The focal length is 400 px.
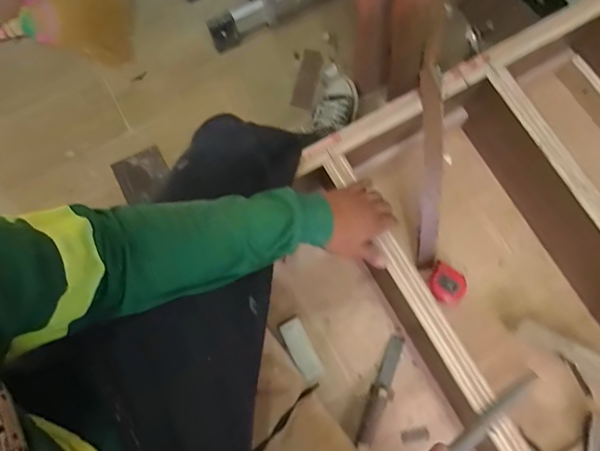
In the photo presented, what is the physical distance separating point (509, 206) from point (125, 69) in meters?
0.99

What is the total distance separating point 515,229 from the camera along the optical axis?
0.70m

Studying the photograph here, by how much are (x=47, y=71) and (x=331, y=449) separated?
1.16 m

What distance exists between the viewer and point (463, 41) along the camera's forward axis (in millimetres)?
1028

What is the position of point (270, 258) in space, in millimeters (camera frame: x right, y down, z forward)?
(-35, 39, 473)

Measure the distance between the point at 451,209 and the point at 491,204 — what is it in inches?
2.69

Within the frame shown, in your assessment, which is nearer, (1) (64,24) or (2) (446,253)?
(2) (446,253)

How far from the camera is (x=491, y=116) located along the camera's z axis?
0.75 m

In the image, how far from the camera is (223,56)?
106.6 cm

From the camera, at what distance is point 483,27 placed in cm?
103.6

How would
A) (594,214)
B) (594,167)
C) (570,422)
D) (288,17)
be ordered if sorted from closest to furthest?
(594,214)
(570,422)
(594,167)
(288,17)

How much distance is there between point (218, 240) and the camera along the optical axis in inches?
16.39

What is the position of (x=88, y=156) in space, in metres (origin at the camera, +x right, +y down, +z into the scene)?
(-0.564, -0.184, 1.057)

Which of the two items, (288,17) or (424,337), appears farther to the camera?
(288,17)

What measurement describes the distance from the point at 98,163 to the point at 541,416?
114.3 cm

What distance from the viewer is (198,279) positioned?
444 mm

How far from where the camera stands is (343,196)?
542 millimetres

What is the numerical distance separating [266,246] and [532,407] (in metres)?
0.55

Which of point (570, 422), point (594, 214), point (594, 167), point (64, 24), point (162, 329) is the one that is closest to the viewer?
point (162, 329)

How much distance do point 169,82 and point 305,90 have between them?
374 millimetres

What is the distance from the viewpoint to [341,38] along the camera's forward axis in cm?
105.2

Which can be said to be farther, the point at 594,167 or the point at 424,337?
the point at 594,167

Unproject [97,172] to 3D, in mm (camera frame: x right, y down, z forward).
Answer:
(-563, -149, 1102)
